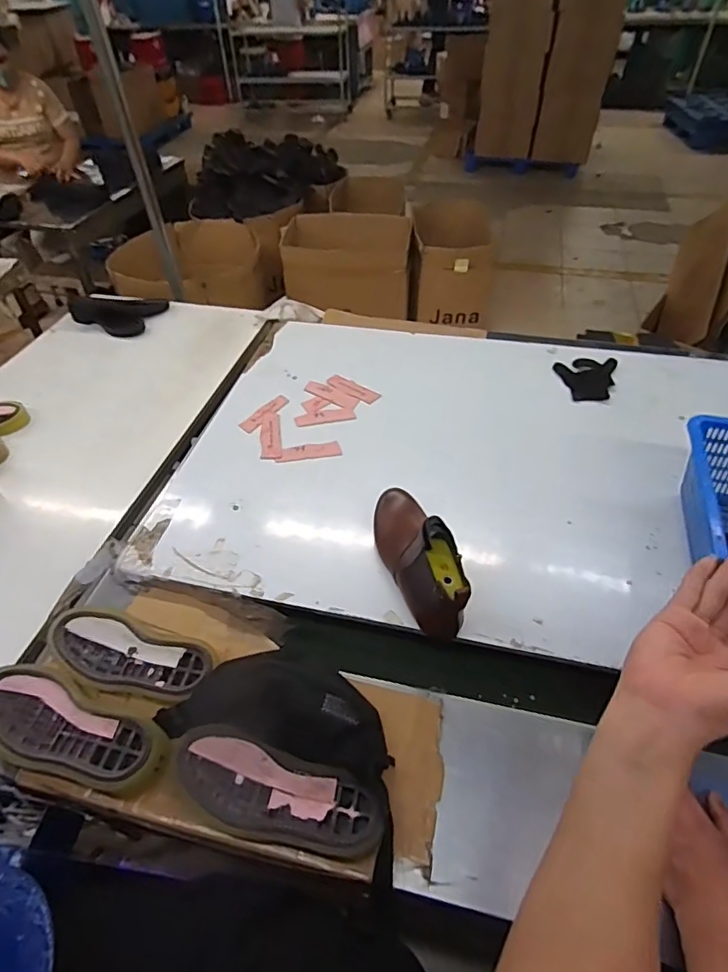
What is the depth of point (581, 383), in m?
1.15
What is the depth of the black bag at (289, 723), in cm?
68.7
